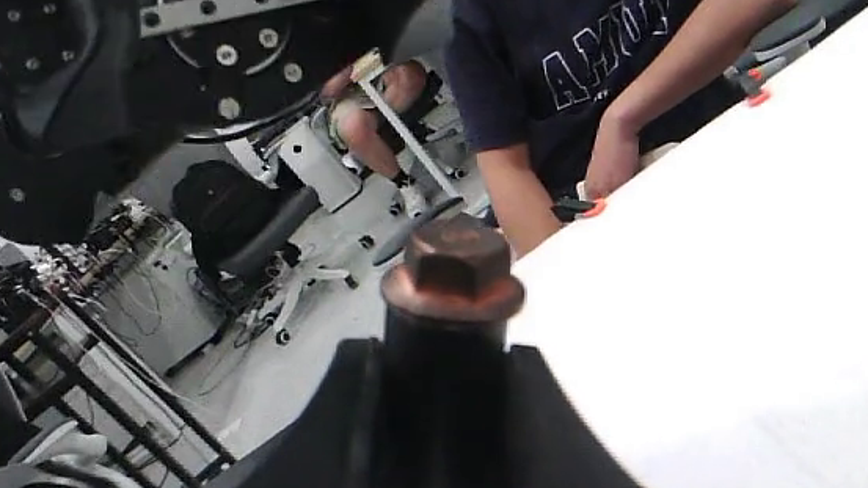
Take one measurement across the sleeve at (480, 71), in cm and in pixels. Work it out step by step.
Real size: about 7.7 cm
Edge pixels: (450, 81), (508, 63)
Size in pixels = sqrt((508 - 450)^2 + (81 - 63)^2) = 61 px
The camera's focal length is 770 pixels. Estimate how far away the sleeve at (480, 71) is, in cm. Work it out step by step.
Depth = focal length * real size / size in pixels = 770 * 7.7 / 61 = 97.2 cm
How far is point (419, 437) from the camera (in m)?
0.107
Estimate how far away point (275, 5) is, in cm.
21.6
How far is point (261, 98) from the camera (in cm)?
21.9
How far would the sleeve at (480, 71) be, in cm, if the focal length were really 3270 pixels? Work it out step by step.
Depth = focal length * real size / size in pixels = 3270 * 7.7 / 61 = 412.8 cm
